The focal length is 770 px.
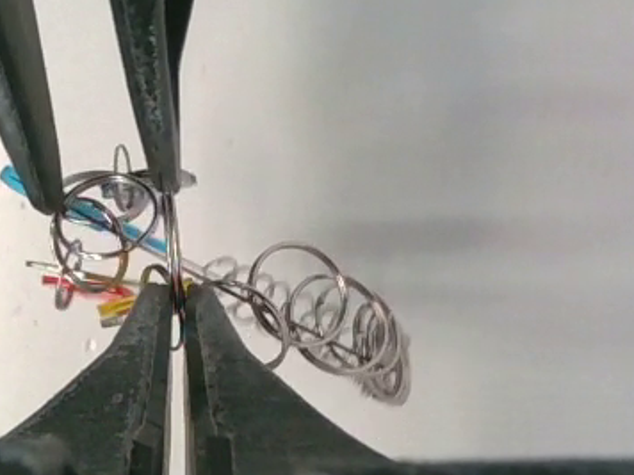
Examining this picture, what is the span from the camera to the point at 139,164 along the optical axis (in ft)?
1.173

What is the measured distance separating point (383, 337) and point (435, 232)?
56 millimetres

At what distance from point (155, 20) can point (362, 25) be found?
25.8 cm

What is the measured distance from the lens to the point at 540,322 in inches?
15.40

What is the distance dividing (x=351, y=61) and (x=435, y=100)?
1.77 inches

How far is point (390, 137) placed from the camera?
0.380 meters

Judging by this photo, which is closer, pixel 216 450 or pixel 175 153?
pixel 216 450

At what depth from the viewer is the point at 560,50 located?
0.396 metres

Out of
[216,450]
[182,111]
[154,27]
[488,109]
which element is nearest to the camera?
[216,450]

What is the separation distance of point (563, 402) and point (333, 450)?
1.118ft

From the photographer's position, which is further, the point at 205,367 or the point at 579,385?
the point at 579,385

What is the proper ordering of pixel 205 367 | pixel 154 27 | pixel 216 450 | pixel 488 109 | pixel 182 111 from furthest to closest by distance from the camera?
1. pixel 488 109
2. pixel 182 111
3. pixel 154 27
4. pixel 205 367
5. pixel 216 450

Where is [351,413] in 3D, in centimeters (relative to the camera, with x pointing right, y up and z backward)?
(1.5, -8.3, -37.4)

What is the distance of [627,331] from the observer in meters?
0.399

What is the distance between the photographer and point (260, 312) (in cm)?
36.0

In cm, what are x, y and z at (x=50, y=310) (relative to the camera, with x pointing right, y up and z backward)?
(-12.7, -3.5, -35.1)

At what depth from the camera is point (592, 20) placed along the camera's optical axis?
1.308 ft

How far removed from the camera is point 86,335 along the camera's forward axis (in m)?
0.353

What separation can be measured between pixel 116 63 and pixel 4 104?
9.16 inches

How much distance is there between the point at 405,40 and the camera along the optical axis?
0.382 m

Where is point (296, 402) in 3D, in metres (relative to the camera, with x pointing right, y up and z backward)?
(-0.003, -0.019, -0.090)
